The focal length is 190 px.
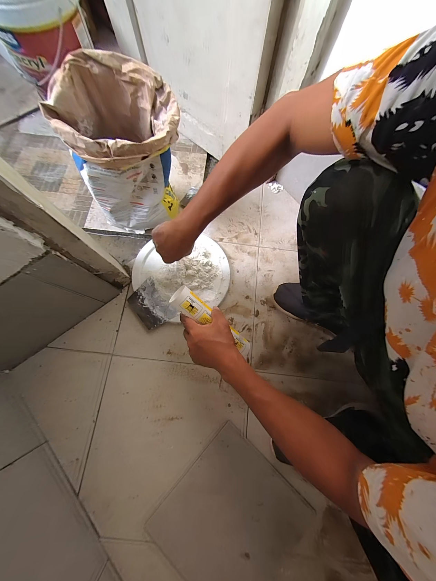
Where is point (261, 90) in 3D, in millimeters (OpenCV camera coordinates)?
(120, -553, 539)

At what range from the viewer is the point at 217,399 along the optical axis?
0.550 m

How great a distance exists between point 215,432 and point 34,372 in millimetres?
536

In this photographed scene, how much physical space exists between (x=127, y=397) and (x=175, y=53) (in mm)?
1059

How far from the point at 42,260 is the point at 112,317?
283 millimetres

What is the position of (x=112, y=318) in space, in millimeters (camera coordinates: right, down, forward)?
(-321, 87, 594)

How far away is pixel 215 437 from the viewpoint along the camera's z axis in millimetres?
525

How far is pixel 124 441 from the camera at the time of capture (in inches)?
20.36

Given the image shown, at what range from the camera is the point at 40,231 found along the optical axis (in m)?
0.316

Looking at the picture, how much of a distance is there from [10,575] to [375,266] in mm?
789

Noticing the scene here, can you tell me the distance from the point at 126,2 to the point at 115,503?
1400mm

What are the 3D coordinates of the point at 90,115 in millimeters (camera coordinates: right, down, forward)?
(-293, -402, 448)

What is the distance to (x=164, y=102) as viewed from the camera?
1.365ft

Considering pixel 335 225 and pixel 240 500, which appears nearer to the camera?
pixel 335 225

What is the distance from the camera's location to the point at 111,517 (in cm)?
47.9

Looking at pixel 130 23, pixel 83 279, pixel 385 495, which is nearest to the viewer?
pixel 385 495

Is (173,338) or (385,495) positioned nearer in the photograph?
(385,495)

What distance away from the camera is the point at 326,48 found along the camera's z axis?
0.427 meters

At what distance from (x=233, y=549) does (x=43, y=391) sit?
0.625m

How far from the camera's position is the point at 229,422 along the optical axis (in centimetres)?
53.5

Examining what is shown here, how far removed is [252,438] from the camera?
53.1cm

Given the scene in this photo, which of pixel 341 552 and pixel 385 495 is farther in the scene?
pixel 341 552

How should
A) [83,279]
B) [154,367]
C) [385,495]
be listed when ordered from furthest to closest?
1. [154,367]
2. [83,279]
3. [385,495]
